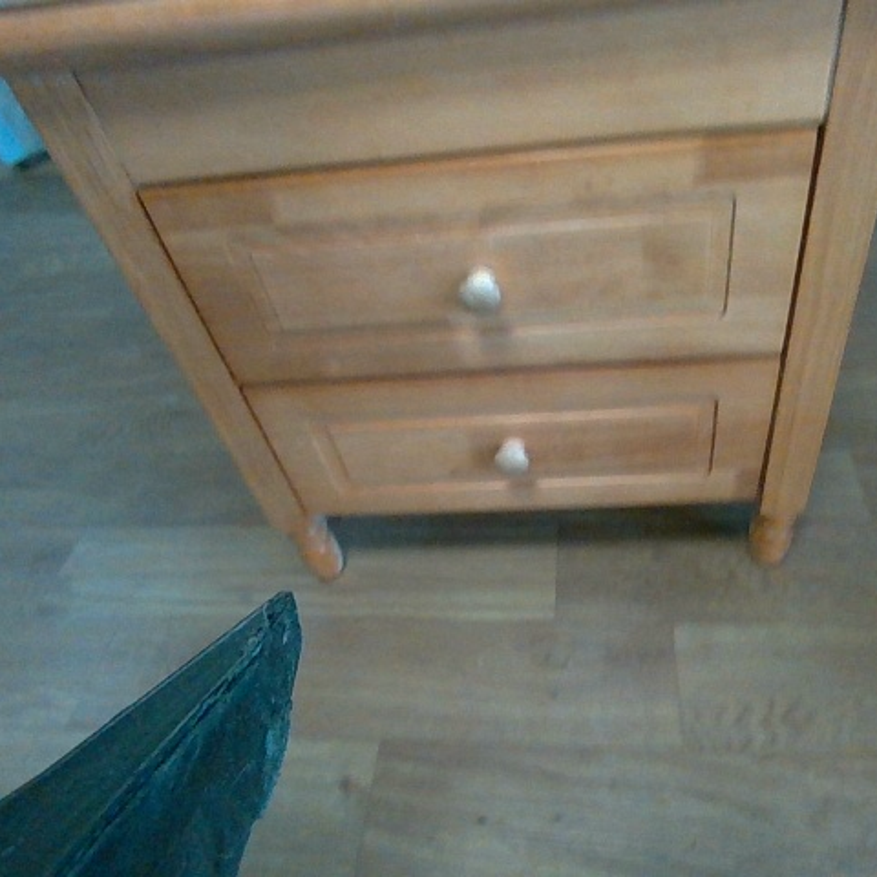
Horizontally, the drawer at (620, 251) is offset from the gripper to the right.
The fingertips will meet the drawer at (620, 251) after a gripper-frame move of 1.8 inches right, 1.6 inches down and 13.4 inches forward.
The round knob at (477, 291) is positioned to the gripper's left.
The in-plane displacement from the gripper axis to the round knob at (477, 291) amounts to 1.5 inches left and 2.6 inches down.
